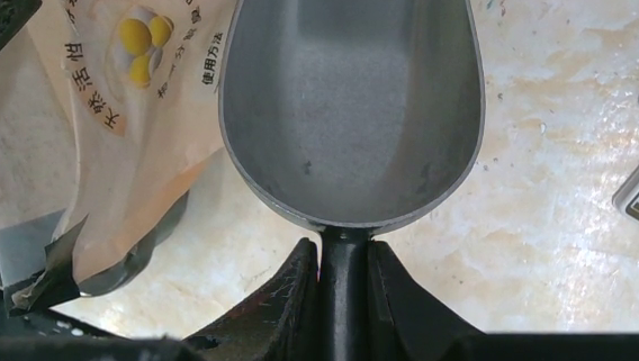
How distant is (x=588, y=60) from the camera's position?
0.831 feet

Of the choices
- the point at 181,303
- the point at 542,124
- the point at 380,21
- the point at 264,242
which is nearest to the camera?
the point at 380,21

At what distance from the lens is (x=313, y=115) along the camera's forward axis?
16.7cm

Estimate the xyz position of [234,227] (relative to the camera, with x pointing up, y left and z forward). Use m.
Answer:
(-0.035, 0.061, 0.362)

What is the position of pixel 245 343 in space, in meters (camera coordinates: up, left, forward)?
(-0.025, 0.011, 0.075)

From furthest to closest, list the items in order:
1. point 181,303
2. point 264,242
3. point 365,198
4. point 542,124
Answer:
point 181,303, point 264,242, point 542,124, point 365,198

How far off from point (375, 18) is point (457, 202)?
0.509ft

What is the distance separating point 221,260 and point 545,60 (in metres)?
0.26

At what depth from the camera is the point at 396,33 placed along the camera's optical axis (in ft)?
0.58

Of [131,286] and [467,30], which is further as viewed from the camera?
[131,286]

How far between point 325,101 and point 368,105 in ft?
0.05

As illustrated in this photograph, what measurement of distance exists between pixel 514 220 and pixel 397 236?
7.4 centimetres

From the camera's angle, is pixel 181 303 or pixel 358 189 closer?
pixel 358 189

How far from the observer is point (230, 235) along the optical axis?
0.36 meters

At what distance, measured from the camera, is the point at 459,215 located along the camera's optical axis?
29.7 cm

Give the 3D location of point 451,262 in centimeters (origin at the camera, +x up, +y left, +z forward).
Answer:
(-5.3, -8.5, 30.5)

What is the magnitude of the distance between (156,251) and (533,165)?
28.7 cm

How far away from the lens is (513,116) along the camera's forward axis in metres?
0.27

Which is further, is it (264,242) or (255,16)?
(264,242)

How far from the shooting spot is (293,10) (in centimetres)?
17.3

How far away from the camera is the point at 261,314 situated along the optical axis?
0.09 m

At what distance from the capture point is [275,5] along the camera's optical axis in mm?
169

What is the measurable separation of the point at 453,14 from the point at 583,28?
0.440 feet
